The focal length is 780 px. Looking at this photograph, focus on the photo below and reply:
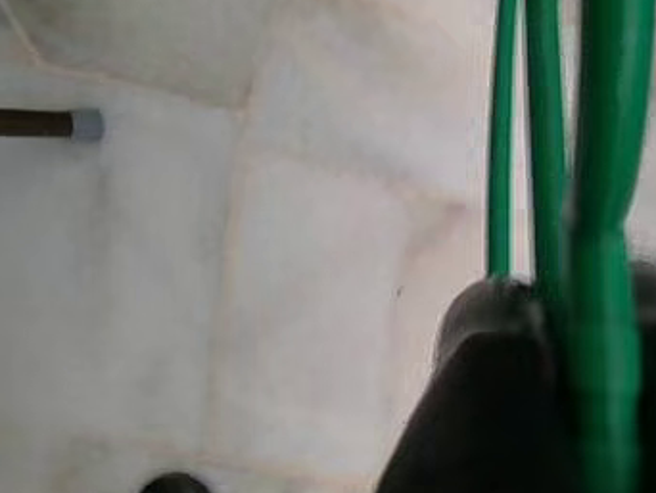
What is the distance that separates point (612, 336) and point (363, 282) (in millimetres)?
586

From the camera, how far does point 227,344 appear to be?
25.33 inches

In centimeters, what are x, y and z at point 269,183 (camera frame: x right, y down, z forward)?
(-4.6, -5.1, 65.7)

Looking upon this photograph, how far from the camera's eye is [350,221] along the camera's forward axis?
0.652 metres

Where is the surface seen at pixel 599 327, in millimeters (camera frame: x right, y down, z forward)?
(23, 7, 62)

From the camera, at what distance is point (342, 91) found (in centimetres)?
66.4

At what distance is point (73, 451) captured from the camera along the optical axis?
25.08 inches

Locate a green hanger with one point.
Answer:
(614, 98)

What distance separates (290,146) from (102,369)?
233 millimetres

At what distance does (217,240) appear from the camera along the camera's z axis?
25.70 inches

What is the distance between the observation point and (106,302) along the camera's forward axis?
2.129 ft

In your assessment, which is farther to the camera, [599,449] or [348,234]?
[348,234]

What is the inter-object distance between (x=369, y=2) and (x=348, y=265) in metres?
0.227

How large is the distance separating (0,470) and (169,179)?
26.1 cm

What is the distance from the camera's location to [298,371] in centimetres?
64.0

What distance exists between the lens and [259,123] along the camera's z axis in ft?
2.173

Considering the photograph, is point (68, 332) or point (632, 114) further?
point (68, 332)

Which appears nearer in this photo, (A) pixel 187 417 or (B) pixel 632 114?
(B) pixel 632 114
